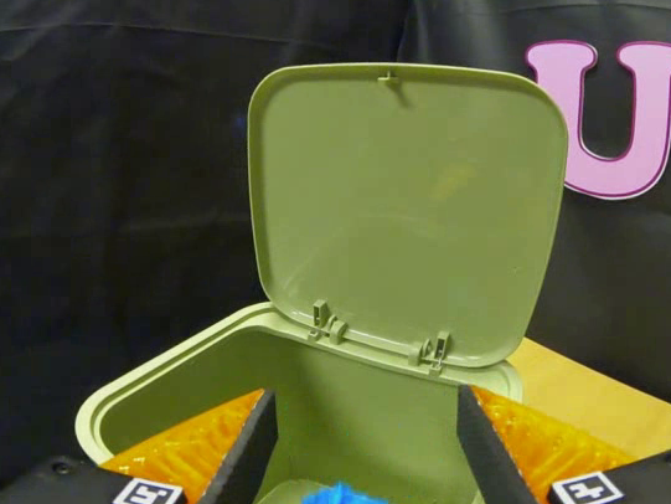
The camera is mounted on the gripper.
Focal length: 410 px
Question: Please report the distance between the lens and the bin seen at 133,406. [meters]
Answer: 0.168

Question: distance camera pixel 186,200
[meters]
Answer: 0.650

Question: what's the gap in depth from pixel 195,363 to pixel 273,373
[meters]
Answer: 0.050

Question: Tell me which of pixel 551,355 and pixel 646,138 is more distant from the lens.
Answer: pixel 551,355

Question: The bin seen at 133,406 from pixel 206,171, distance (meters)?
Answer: 0.552

